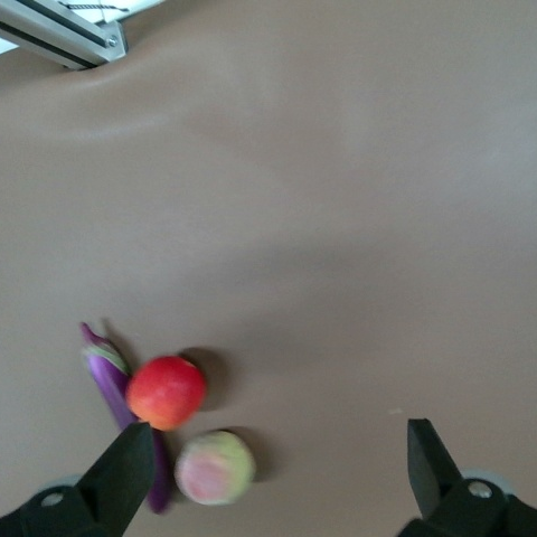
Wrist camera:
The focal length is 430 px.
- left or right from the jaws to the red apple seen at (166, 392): Left.
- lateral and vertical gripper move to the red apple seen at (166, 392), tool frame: Left: 14 cm / down: 10 cm.
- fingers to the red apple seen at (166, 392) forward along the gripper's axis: 29 cm.
